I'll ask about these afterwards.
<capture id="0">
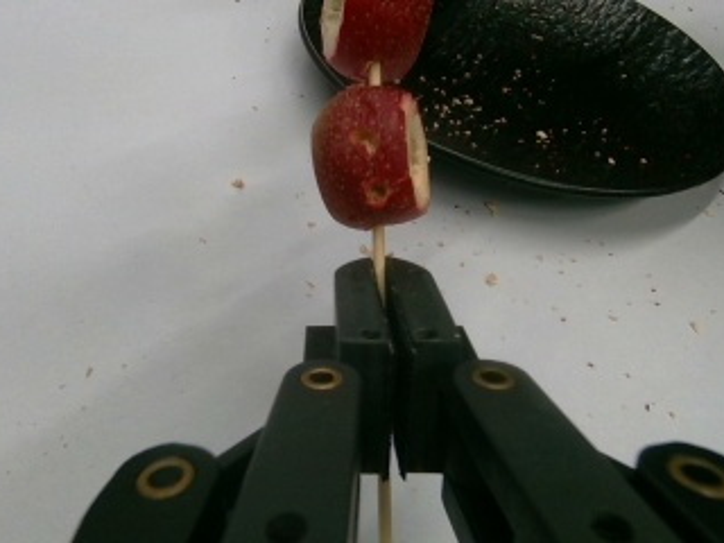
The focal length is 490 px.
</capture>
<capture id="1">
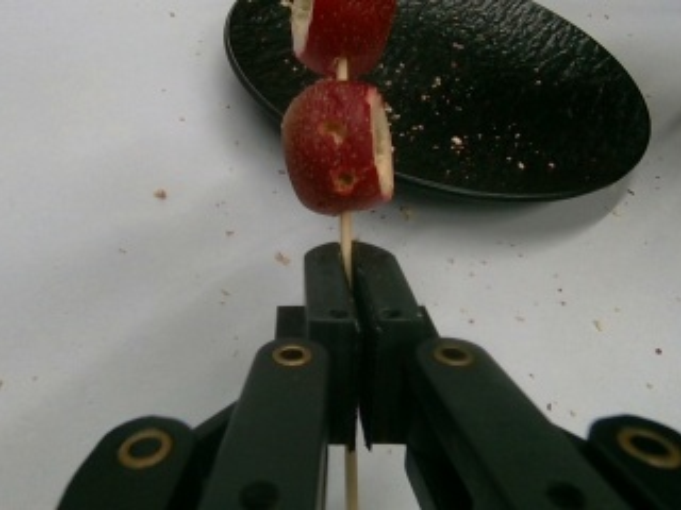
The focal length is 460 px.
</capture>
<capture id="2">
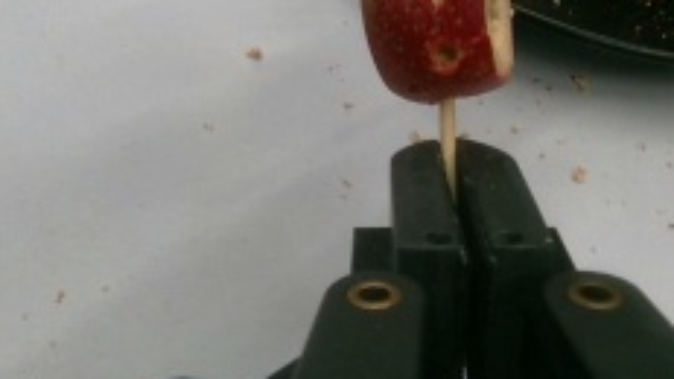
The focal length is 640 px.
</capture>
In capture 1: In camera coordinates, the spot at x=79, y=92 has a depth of 20.1 cm.
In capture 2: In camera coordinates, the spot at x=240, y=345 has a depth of 13.6 cm.
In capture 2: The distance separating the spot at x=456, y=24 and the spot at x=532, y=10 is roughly 10.3 cm.
